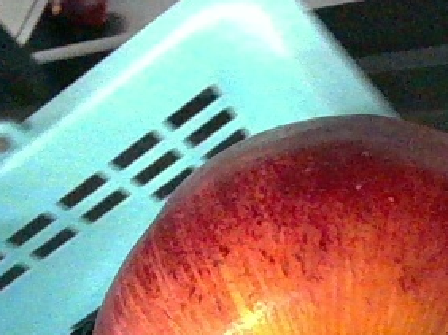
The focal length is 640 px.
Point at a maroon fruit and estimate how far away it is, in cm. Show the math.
Pixel: (78, 2)
Edges: (50, 3), (107, 3)
Size in pixels = 107 - 50 = 57 px
Physical size ≈ 9.0 cm
Distance from the camera = focal length × physical size / size in pixels = 640 × 9.0 / 57 = 101.1 cm
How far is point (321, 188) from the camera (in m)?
0.07
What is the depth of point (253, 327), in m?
0.07
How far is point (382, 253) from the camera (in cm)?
6.6
